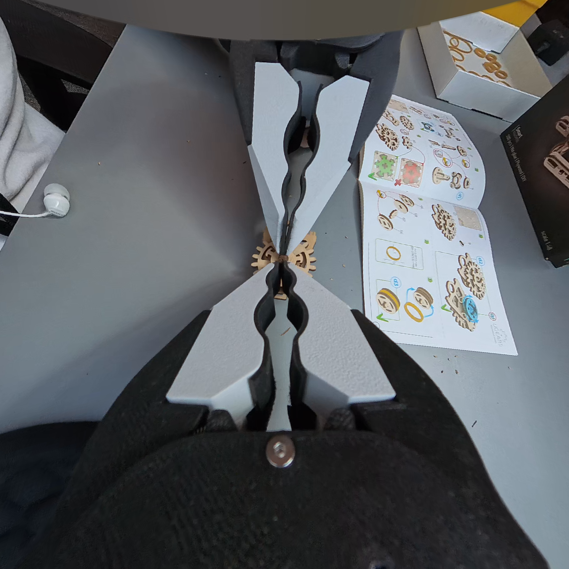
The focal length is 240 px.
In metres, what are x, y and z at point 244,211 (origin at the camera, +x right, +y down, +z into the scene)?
(-0.033, -0.059, 0.193)

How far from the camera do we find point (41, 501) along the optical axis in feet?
0.327

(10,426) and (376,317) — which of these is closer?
(10,426)

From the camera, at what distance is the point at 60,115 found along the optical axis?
0.418 meters

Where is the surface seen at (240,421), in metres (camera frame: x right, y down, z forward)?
(-0.014, 0.043, 0.075)

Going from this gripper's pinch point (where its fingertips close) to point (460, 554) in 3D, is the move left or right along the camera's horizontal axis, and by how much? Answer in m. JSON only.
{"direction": "right", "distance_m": 0.030}

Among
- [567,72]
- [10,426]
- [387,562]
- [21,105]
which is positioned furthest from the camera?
[567,72]

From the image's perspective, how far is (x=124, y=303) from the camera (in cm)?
15.0

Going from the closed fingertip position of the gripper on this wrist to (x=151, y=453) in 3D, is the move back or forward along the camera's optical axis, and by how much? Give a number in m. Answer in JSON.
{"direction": "back", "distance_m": 0.103}

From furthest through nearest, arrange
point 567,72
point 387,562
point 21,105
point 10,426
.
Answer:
point 567,72 > point 21,105 > point 10,426 > point 387,562

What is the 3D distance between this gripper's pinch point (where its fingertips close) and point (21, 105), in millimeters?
240

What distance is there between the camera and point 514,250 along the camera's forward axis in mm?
251

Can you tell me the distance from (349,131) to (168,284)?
0.145m

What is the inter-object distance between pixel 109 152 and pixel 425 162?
0.934 feet

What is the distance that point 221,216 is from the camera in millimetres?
187

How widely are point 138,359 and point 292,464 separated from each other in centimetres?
12.9

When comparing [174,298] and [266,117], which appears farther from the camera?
[174,298]

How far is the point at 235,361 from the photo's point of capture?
0.244 ft

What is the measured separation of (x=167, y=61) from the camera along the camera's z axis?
0.750 feet

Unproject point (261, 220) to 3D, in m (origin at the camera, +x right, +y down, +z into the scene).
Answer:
(-0.018, -0.052, 0.194)

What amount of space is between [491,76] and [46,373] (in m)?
0.641

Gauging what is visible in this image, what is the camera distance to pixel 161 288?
158 mm

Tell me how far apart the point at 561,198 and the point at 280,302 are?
0.319 metres

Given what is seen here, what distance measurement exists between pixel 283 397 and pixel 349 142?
0.158m

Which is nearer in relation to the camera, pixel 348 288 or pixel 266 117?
pixel 266 117

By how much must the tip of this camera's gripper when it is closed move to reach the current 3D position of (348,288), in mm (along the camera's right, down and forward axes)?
(53, 16, 38)

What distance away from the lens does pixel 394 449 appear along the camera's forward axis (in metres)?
0.050
